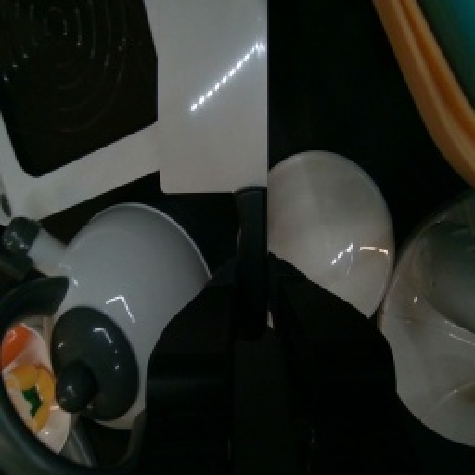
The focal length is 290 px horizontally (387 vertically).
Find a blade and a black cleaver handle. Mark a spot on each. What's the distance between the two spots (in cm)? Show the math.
Blade: pixel (216, 102), depth ≈ 11.6 cm
Black cleaver handle: pixel (253, 262), depth ≈ 12.3 cm
Gap across the image ≈ 5.0 cm
Depth gap = 12.3 − 11.6 = 0.7 cm
Straight-line distance = √(gap across the image² + depth gap²) = √(5.0² + 0.7²) = 5.0 cm
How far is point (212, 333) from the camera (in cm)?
8.3
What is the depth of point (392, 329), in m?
0.20
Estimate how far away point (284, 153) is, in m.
0.20
